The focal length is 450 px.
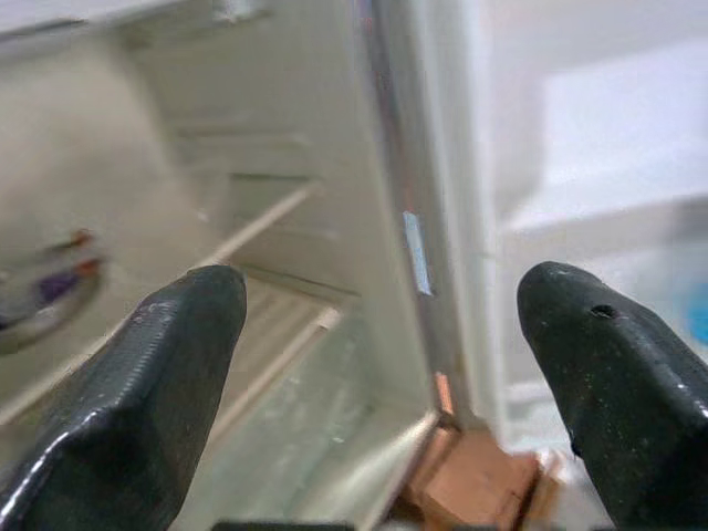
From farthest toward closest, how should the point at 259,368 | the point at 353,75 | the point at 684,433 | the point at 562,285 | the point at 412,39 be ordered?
the point at 259,368 > the point at 353,75 > the point at 412,39 > the point at 562,285 > the point at 684,433

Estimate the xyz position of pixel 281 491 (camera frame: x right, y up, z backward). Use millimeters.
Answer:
(-98, -289, -579)

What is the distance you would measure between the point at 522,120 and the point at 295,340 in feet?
1.152

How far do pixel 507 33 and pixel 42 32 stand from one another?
33.1 centimetres

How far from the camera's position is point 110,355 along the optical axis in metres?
0.064

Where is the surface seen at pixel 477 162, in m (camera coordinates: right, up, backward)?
(0.096, 0.084, -0.356)

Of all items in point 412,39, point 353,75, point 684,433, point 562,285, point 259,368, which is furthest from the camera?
point 259,368

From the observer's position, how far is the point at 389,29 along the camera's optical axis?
361 millimetres

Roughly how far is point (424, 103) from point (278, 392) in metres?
0.363

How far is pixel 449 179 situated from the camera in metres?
0.365

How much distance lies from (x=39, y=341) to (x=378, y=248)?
1.115 feet

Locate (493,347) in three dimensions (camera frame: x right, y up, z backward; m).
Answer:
(0.144, -0.084, -0.471)

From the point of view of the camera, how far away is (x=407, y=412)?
0.707m

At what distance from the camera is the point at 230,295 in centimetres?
9.3

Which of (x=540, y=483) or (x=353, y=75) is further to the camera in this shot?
(x=540, y=483)

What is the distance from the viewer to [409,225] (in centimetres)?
48.9

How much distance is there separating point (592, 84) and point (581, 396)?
38.4 centimetres

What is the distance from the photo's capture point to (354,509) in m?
0.611

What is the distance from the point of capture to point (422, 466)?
27.47 inches

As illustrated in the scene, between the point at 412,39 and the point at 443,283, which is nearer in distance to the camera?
the point at 412,39

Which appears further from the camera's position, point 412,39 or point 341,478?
point 341,478

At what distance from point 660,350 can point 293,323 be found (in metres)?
0.535

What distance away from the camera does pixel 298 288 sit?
0.649 meters
